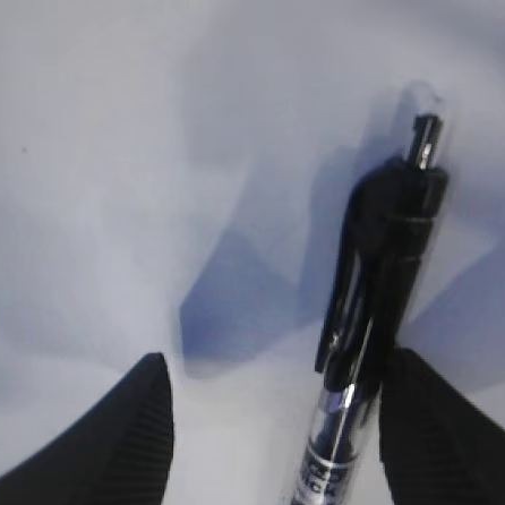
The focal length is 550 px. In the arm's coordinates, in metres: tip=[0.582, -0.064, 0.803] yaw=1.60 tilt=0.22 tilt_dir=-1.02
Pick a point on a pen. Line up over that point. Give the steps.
Pen: at (377, 305)
Where the gripper would land: (275, 351)
Offset right in the picture: about 0.021 m
Offset up in the picture: about 0.020 m
Picture right, in the arm's axes = (cos(yaw), sin(yaw)) = (cos(1.60), sin(1.60)) = (-0.029, 1.000)
Picture up, in the arm's axes = (-sin(yaw), cos(yaw)) = (-1.000, -0.029)
Move = offset right * picture right + offset up * picture up = 0.021 * (-0.029, 1.000) + 0.020 * (-1.000, -0.029) = (-0.021, 0.020) m
Goal = tip + move = (0.582, -0.064) + (-0.021, 0.020) = (0.561, -0.044) m
Distance to move = sqrt((-0.021)^2 + 0.020^2) = 0.029 m
Lined up to begin with (within 0.02 m)? 0.029 >= 0.02, so no
